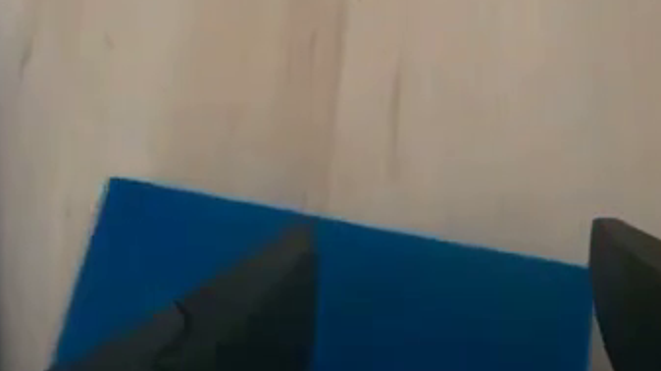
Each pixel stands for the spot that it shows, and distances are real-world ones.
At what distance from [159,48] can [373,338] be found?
92 millimetres

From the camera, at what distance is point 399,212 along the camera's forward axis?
140mm

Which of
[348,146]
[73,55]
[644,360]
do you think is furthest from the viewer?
[73,55]

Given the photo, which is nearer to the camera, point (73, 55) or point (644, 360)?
point (644, 360)

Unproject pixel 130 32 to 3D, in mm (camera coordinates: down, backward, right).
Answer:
(-40, -168, -51)

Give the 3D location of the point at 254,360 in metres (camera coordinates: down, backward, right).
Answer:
(0.019, -0.074, -0.008)

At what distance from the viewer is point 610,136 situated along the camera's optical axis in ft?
0.432

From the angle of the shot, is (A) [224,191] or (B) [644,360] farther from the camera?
(A) [224,191]

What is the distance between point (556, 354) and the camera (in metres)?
0.115

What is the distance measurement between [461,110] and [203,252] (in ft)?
0.210

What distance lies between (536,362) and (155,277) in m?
0.078

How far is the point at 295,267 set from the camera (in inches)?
3.43

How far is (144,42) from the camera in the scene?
0.166m

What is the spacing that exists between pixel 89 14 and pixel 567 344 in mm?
143

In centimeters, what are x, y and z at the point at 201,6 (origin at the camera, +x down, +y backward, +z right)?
(-4.6, -16.4, -3.3)

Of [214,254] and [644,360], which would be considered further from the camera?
[214,254]

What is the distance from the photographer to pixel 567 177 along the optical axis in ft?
0.434

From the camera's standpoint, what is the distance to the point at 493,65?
0.141 meters

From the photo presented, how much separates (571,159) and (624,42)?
3.0 centimetres

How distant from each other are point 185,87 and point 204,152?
1.8 cm

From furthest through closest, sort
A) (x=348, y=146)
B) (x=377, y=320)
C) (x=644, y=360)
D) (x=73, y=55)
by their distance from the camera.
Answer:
(x=73, y=55), (x=348, y=146), (x=377, y=320), (x=644, y=360)

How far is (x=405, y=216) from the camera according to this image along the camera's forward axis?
0.458ft

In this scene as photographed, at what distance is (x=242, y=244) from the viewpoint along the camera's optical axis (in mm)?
136
